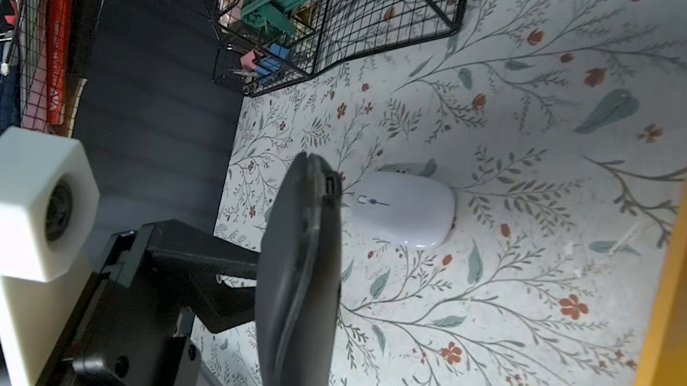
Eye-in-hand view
(1) Quick one: depth of the white mouse @ <404, 209>? Reply in plain English.
Solution: I'd estimate 32.4 cm.
(2) What's the actual width across the white mouse @ <404, 209>? Reply in plain English.
Solution: The white mouse @ <404, 209>: about 5.6 cm.
(3) Quick one: depth of the black mouse @ <297, 283>? Reply in plain English.
Solution: The black mouse @ <297, 283> sits about 11.4 cm away.
